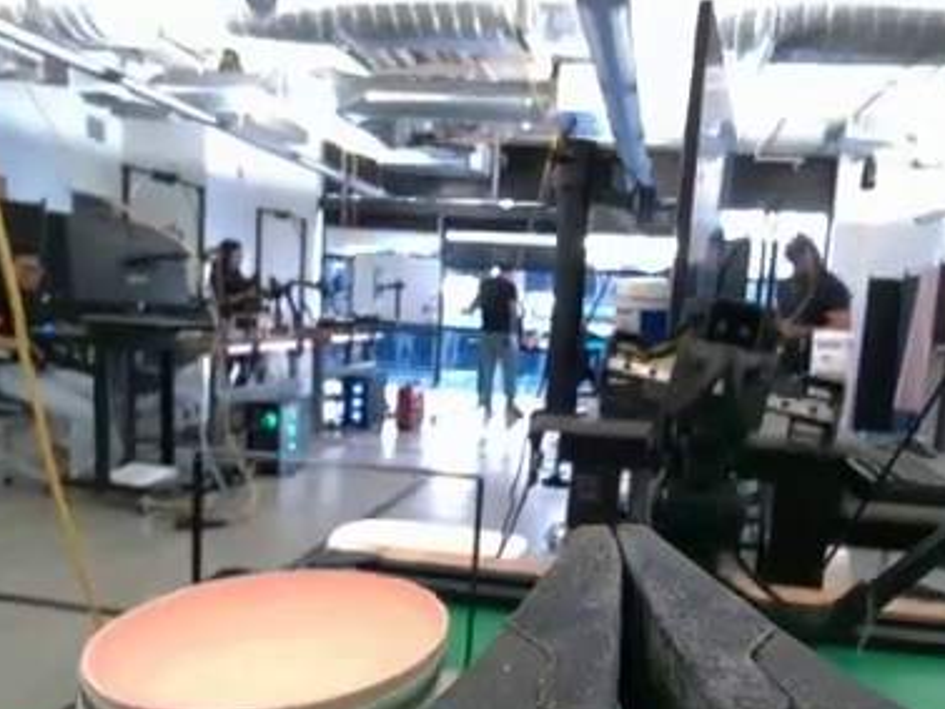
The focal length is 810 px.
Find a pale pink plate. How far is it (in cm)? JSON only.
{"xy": [266, 647], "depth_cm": 50.2}
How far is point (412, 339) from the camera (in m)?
5.66
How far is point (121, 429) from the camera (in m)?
4.30
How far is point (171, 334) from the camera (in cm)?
425.4
